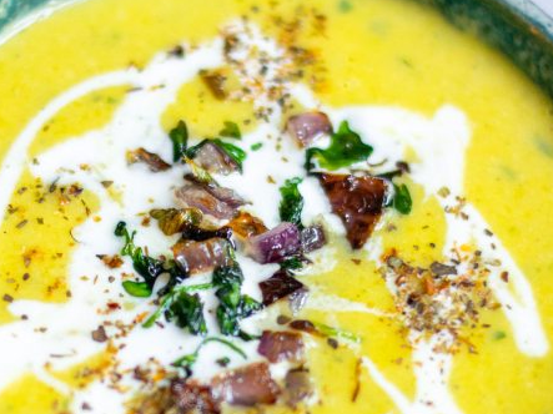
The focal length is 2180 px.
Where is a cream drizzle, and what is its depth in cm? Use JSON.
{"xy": [161, 346], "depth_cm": 39.8}
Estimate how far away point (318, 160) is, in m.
0.43
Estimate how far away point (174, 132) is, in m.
0.43
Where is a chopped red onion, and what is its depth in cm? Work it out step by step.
Position in the image: (356, 203)
Edge pixels: (343, 175), (368, 237)
Size in the image = sqrt((368 - 343)^2 + (237 - 175)^2) = 67 px
True size ≈ 1.3 cm
Distance = focal length * true size / size in the image = 2180 * 1.3 / 67 = 42.3 cm
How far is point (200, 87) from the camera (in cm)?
43.9
